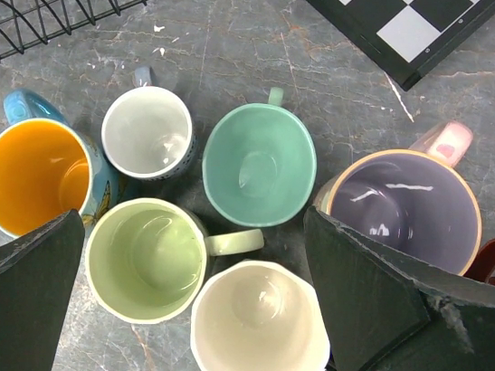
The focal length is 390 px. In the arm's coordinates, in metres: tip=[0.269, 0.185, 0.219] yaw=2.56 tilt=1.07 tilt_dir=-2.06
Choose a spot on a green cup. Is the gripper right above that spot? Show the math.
Green cup: at (261, 164)
Where the gripper would land: (230, 232)
Gap right in the picture: about 0.029 m
Gap up in the picture: about 0.061 m
Picture right, in the arm's axes = (cos(yaw), sin(yaw)) = (cos(2.56), sin(2.56)) = (-0.836, 0.549)
Picture up, in the arm's axes = (-sin(yaw), cos(yaw)) = (-0.549, -0.836)
Move = gap right * picture right + gap up * picture up = 0.029 * (-0.836, 0.549) + 0.061 * (-0.549, -0.836) = (-0.058, -0.035) m
Target = tip + move = (0.269, 0.185) + (-0.058, -0.035) = (0.211, 0.150) m
Distance to move = sqrt((-0.058)^2 + (-0.035)^2) = 0.068 m
Lined up (within 0.02 m)? 0.068 >= 0.02, so no
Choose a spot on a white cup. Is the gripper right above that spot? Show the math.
White cup: at (261, 347)
Where the gripper would land: (230, 232)
Gap right in the picture: about 0.025 m
Gap up in the picture: about -0.073 m
Picture right, in the arm's axes = (cos(yaw), sin(yaw)) = (cos(2.56), sin(2.56)) = (-0.836, 0.549)
Picture up, in the arm's axes = (-sin(yaw), cos(yaw)) = (-0.549, -0.836)
Move = gap right * picture right + gap up * picture up = 0.025 * (-0.836, 0.549) + (-0.073) * (-0.549, -0.836) = (0.019, 0.075) m
Target = tip + move = (0.269, 0.185) + (0.019, 0.075) = (0.288, 0.260) m
Distance to move = sqrt(0.019^2 + 0.075^2) = 0.077 m
Lined up (within 0.02 m)? 0.077 >= 0.02, so no
